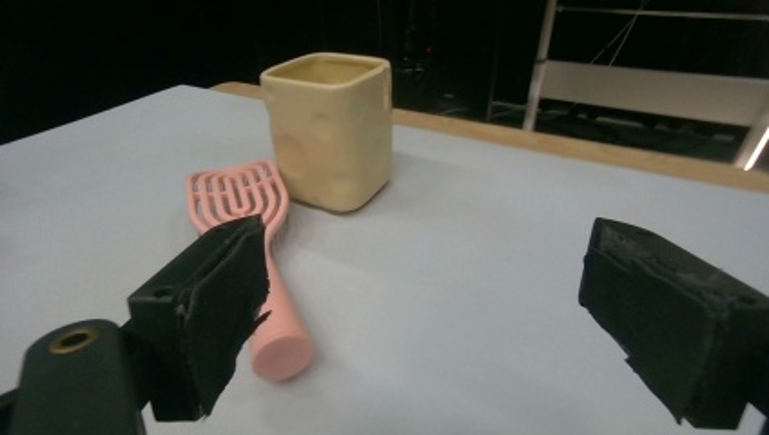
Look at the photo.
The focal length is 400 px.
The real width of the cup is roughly 9.7 cm.
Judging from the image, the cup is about 13.7 cm long.
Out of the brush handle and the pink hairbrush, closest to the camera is the brush handle.
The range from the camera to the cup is 26.8 cm.
